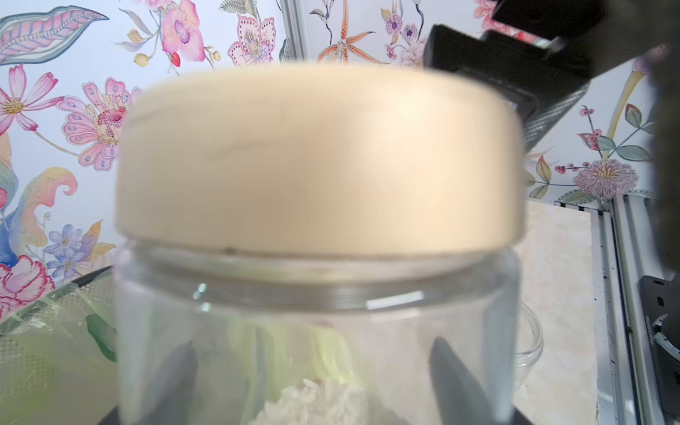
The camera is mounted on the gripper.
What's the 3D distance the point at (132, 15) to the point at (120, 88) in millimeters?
About 110mm apart.
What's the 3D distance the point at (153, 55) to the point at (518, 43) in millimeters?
About 568mm apart.
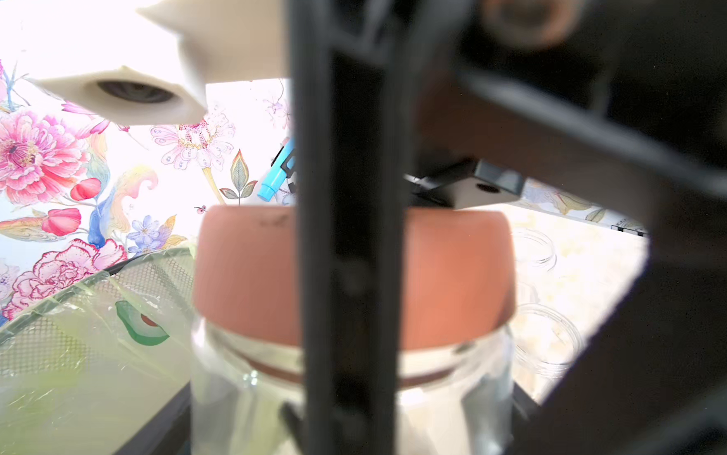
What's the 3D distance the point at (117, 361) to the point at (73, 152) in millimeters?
About 318mm apart.
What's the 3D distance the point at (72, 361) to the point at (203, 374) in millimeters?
About 300mm apart.
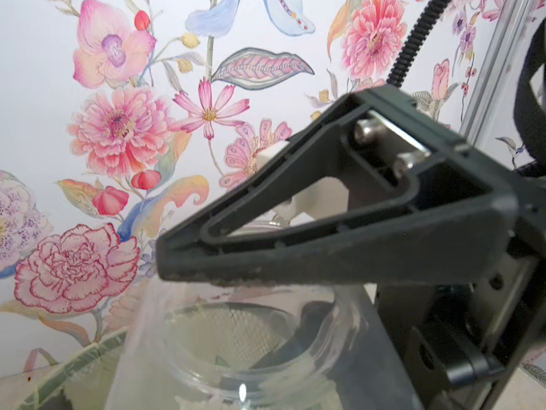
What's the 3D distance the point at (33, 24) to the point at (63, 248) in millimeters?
About 247mm apart.
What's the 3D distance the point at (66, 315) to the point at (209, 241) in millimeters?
About 508mm apart.
